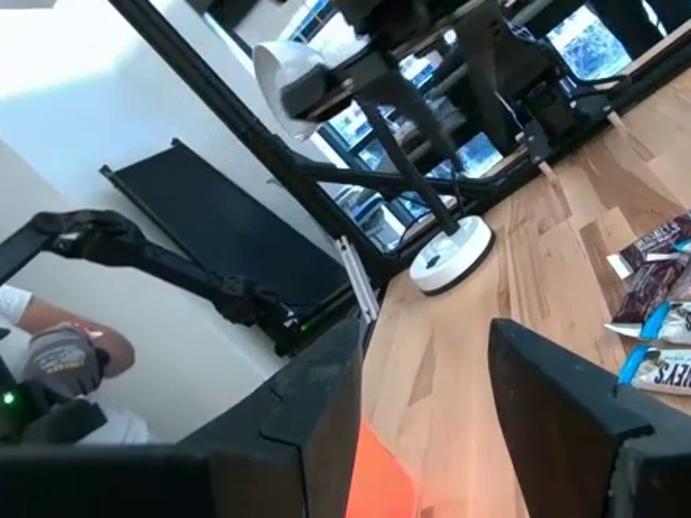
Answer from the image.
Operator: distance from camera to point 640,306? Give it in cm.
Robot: 34.3 cm
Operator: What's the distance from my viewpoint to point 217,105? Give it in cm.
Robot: 75.3 cm
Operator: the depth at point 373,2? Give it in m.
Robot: 0.269 m
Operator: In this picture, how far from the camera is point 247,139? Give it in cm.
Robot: 77.5 cm
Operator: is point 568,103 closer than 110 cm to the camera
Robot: yep
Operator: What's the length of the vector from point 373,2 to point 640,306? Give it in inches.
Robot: 10.5 in
